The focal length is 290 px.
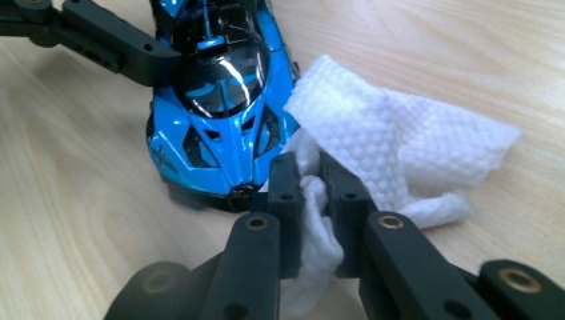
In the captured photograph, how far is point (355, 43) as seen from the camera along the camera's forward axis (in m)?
0.158

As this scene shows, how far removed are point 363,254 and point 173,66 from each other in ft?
0.324

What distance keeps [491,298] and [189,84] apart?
120mm

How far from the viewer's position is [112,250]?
0.384 ft

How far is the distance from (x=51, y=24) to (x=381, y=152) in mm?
119

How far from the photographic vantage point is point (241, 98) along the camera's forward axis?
0.117 m

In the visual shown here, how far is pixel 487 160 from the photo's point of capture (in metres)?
0.083

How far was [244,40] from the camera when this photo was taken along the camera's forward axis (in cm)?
12.5

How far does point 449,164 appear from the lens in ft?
0.273

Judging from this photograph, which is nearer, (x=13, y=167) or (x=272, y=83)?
(x=272, y=83)

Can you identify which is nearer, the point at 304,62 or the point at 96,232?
the point at 96,232

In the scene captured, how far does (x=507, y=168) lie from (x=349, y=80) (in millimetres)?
74

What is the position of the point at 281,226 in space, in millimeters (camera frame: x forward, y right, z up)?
(69, 0, -16)

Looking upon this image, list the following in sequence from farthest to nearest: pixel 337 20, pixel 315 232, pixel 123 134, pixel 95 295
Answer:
pixel 337 20, pixel 123 134, pixel 95 295, pixel 315 232

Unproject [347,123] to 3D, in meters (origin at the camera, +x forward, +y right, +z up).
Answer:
(0.080, 0.018, 0.010)

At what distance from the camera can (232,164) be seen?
106mm

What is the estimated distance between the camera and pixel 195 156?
0.110 m
